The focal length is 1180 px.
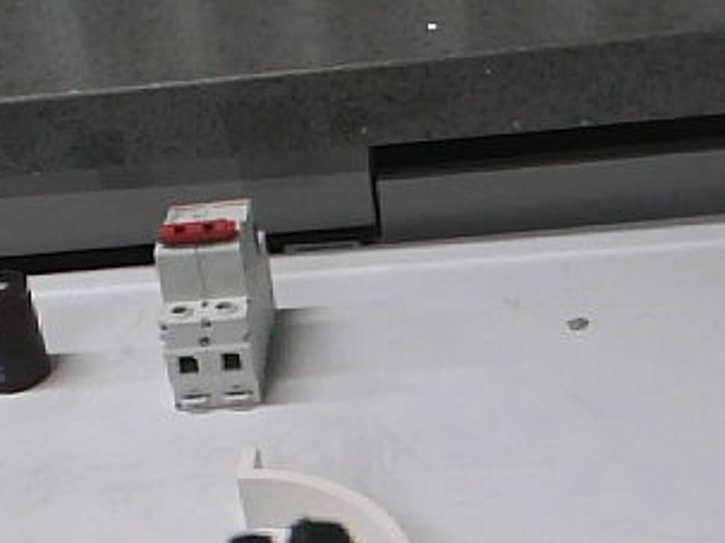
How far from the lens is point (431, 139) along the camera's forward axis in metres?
0.598

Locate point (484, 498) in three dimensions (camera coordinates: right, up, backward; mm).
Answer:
(42, -78, -407)

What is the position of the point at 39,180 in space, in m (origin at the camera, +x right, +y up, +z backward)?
(-0.161, 0.045, -0.579)

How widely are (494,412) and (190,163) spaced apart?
0.678ft

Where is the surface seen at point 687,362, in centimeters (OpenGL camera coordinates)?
(12.6, -3.6, -46.9)

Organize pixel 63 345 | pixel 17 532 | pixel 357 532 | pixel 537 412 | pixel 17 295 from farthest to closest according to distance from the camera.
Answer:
1. pixel 63 345
2. pixel 17 295
3. pixel 537 412
4. pixel 17 532
5. pixel 357 532

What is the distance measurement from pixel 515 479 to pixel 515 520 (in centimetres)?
2.2

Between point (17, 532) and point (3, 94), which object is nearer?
point (17, 532)

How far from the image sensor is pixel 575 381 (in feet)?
1.527

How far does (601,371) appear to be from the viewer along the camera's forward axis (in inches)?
18.45

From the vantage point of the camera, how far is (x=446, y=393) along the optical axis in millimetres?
466

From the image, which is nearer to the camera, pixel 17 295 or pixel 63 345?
pixel 17 295

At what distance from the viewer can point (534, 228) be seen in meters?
0.590

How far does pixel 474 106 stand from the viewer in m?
0.536

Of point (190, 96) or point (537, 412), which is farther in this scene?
point (190, 96)

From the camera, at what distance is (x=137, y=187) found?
573mm

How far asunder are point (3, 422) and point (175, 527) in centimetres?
11.3

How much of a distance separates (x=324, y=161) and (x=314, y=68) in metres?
0.059

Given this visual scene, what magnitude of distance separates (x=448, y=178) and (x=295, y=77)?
0.316 ft

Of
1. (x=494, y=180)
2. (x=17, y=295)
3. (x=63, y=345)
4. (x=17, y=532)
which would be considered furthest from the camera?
(x=494, y=180)

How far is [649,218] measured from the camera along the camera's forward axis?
58.4 centimetres

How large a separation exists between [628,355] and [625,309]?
37mm

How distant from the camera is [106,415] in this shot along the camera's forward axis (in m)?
0.478
